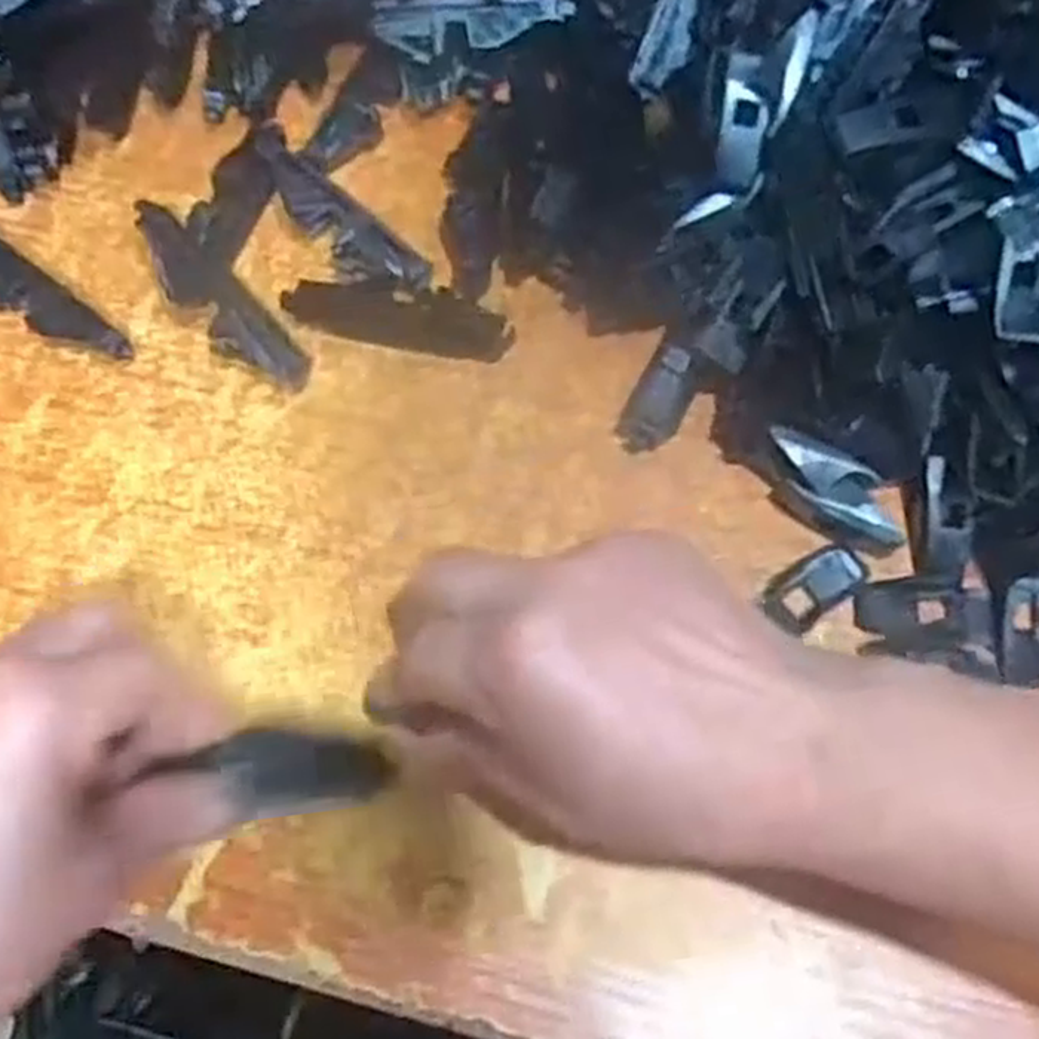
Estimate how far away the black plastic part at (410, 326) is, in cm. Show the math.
Edges: (281, 294), (514, 335)
True size: about 8.4 cm
Apparent size = sqrt((514 - 281)^2 + (335 - 294)^2) = 237 px
Focal length: about 1160 px
Distance from the camera = focal length * true size / apparent size = 1160 * 8.4 / 237 = 41.1 cm
